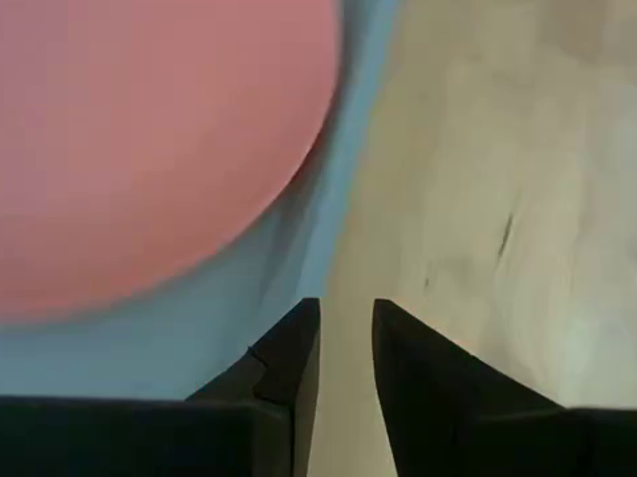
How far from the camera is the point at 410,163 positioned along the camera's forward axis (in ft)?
0.68

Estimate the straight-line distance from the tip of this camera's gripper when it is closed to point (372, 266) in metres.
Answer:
0.08

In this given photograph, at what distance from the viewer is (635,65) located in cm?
27.1

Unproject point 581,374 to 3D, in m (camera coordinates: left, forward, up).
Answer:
(-0.127, 0.209, -0.066)

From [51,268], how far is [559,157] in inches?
9.71

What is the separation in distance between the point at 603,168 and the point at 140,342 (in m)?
0.25

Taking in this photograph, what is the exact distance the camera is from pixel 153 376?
0.498 feet

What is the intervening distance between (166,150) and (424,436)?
14.0 cm

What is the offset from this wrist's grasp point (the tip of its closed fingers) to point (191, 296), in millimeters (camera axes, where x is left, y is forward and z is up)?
(55, 52, -2)

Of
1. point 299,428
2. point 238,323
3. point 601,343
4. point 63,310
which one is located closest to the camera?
point 299,428

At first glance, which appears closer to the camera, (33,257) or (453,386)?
(453,386)

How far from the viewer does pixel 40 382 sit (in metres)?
0.14

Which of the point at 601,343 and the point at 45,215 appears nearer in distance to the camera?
the point at 45,215

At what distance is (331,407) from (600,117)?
225 millimetres

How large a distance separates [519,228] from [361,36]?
0.12 meters

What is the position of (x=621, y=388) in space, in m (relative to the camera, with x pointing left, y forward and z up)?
(-0.149, 0.214, -0.074)

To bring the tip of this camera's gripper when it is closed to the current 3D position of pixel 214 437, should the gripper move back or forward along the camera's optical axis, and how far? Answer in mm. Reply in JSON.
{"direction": "back", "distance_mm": 75}

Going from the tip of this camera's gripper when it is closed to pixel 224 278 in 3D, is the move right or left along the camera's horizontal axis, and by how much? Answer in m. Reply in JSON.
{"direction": "left", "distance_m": 0.043}

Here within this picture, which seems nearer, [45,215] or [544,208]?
[45,215]

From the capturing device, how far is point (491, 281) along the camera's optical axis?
206 millimetres

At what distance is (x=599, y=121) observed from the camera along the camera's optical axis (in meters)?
0.25

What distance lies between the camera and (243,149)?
172mm

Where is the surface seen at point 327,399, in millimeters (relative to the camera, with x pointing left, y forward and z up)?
(-3, 171, -64)

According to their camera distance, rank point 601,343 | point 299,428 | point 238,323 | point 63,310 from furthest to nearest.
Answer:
1. point 601,343
2. point 238,323
3. point 63,310
4. point 299,428

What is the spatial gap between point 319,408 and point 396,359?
100 mm

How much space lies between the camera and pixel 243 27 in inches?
7.24

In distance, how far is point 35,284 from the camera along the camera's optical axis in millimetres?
138
